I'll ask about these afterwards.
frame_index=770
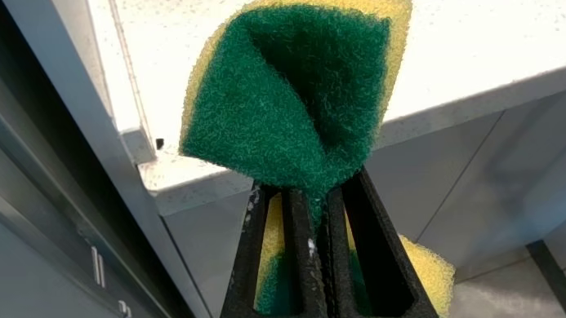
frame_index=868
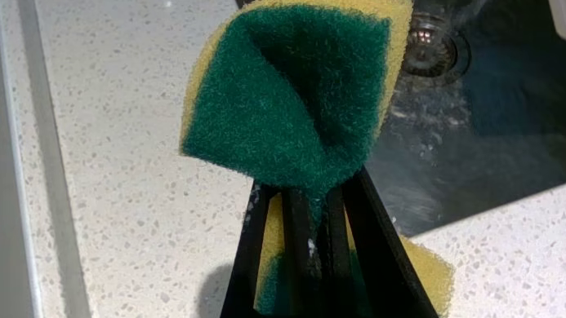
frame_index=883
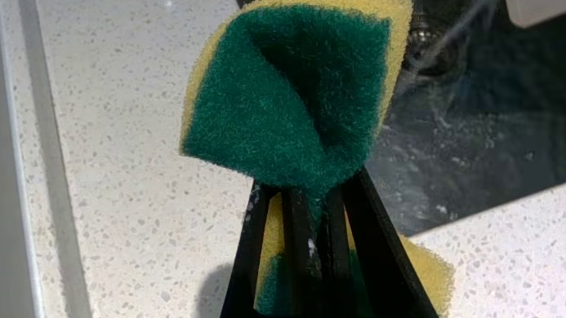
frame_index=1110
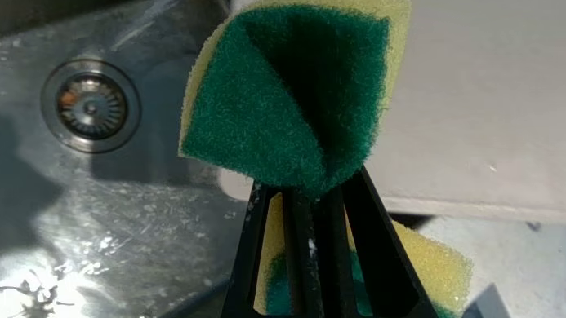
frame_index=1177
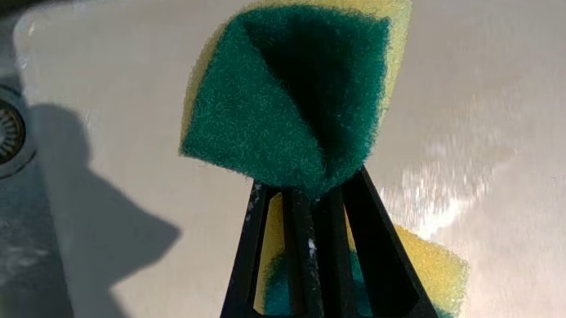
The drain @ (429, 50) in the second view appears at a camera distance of 27.3 in.
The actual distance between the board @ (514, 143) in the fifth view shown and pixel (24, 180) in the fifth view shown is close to 21.0 in.
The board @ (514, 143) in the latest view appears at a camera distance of 12.5 in.
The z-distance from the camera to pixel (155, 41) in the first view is 15.5 in.
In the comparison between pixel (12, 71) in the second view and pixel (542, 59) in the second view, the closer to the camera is pixel (12, 71) in the second view.
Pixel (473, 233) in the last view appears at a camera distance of 11.8 in.
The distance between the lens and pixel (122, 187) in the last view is 11.1 in.
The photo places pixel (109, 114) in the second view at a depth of 14.1 in.
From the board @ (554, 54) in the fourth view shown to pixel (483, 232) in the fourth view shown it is 13.1 in.
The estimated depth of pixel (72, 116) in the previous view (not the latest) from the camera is 25.0 in.
